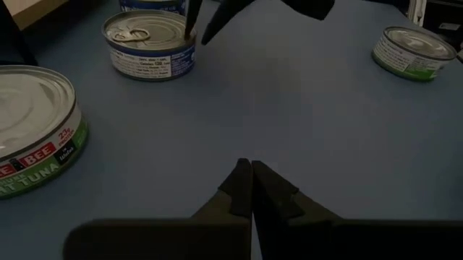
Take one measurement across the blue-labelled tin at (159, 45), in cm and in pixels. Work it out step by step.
True span ≈ 7.5 cm
Endpoints: (109, 45), (194, 45)
Span in pixels = 194 - 109 = 85 px
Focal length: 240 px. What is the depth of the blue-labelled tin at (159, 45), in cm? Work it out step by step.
Depth = focal length * true span / span in pixels = 240 * 7.5 / 85 = 21.2 cm
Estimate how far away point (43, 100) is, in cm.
14.4
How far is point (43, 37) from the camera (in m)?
0.245
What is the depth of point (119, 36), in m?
0.209
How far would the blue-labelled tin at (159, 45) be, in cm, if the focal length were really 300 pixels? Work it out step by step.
Depth = focal length * true span / span in pixels = 300 * 7.5 / 85 = 26.5 cm
